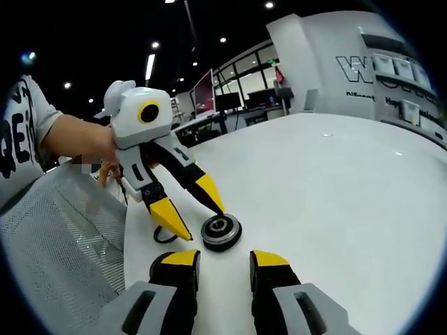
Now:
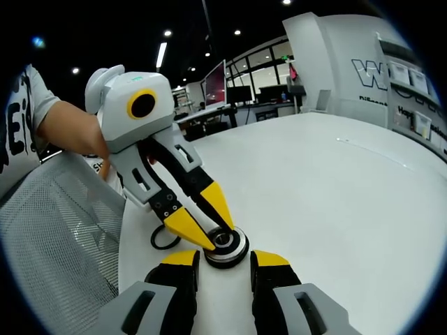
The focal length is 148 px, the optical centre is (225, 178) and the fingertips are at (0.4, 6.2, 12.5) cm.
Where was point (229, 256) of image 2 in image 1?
[224, 238]
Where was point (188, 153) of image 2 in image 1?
[184, 153]
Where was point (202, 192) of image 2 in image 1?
[197, 181]
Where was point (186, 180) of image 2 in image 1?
[183, 173]
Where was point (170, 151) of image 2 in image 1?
[170, 151]
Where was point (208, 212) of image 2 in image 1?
[203, 200]
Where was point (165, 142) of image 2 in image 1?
[166, 145]
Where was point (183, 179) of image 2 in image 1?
[180, 173]
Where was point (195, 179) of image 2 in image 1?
[190, 172]
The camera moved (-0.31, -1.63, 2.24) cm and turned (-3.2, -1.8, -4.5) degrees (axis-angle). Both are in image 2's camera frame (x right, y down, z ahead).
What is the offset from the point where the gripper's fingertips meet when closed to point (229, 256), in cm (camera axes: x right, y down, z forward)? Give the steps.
Match in image 1: (224, 238)
Lens distortion: too large to triangulate
Depth by eye ≈ 11.4 cm
Right of the camera ≈ 0.4 cm
Down from the camera ≈ 6.7 cm
Offset = (right, down, depth) - fingertips = (0.4, 6.7, 11.4) - (0.4, 6.2, 12.5) = (0.0, 0.5, -1.1) cm
Between the fingers? yes
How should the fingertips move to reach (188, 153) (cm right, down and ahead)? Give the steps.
Match in image 1: (184, 153)
Lens distortion: small
With the camera's turn undone = (184, 153) rotated by (3.2, 1.8, 4.5) degrees = (191, 142)
Disparity in y = 142 - 153 = -11 px
Pixels from centre = 142 - 178 = -36 px
Depth = (focal length * move down - pixels from centre * move ahead) / disparity = (148 * (-1.63) - (-36) * 2.24) / (-11) = (-241.24 - (-80.64)) / (-11) = -160.6 / (-11) = 14.6 cm
Right of the camera = (x - centre x) * depth / focal length = (188 - 225) * 14.6 / 148 = -3.6 cm
Down from the camera = (y - centre y) * depth / focal length = (153 - 178) * 14.6 / 148 = -2.5 cm
Offset = (right, down, depth) - fingertips = (-3.6, -2.5, 14.6) - (0.4, 6.2, 12.5) = (-4.0, -8.7, 2.1) cm
Between the fingers? no
